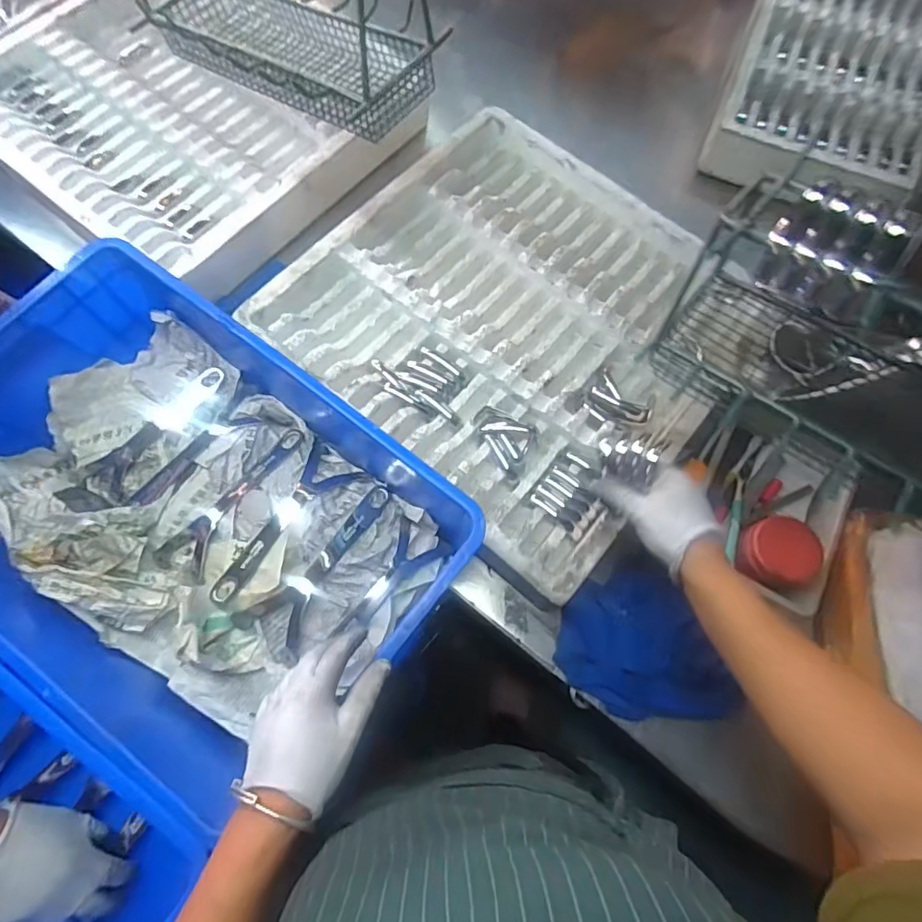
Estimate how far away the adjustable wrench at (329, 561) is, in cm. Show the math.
Edges: (382, 486), (285, 648)
True span parallel to the image plane ≈ 21.6 cm
Apparent span = sqrt((382 - 285)^2 + (648 - 486)^2) = 189 px
Focal length ≈ 540 px
Depth = focal length * true span / apparent span = 540 * 21.6 / 189 = 61.7 cm
